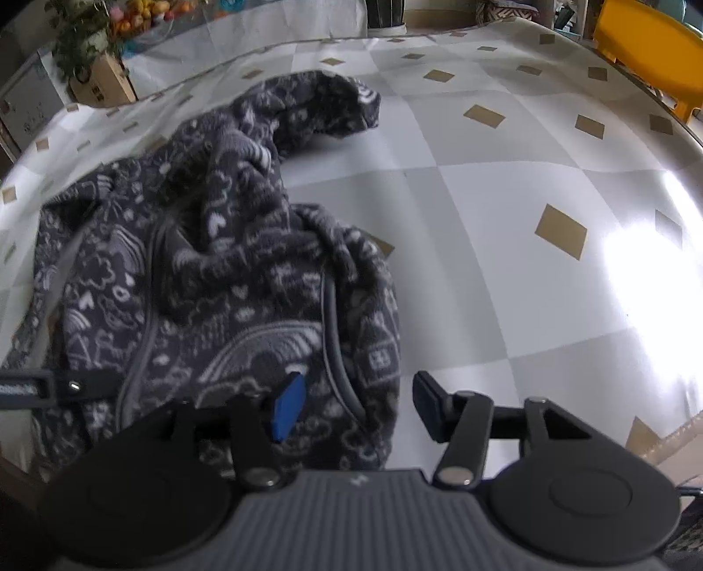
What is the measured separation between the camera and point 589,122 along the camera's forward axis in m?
0.32

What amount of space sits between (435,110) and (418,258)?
232mm

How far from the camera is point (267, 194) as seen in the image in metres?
0.19

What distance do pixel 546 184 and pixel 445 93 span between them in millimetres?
216

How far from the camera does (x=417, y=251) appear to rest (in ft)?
0.76

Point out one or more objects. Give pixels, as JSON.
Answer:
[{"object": "yellow chair", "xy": [646, 52]}]

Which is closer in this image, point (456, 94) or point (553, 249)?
point (553, 249)

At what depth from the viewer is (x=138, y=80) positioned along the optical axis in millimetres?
1069

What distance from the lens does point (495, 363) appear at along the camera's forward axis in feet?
0.60

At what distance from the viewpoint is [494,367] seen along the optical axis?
0.18 metres

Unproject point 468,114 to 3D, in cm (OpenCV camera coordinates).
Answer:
(13.1, -22.6, 32.7)

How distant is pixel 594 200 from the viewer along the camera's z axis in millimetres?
245

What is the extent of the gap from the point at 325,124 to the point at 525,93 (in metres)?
0.32

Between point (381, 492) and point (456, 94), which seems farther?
point (456, 94)

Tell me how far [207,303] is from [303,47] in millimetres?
769

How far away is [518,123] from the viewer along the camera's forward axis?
31.5cm

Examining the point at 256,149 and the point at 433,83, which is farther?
the point at 433,83

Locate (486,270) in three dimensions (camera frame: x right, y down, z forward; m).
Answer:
(0.090, -0.023, 0.218)
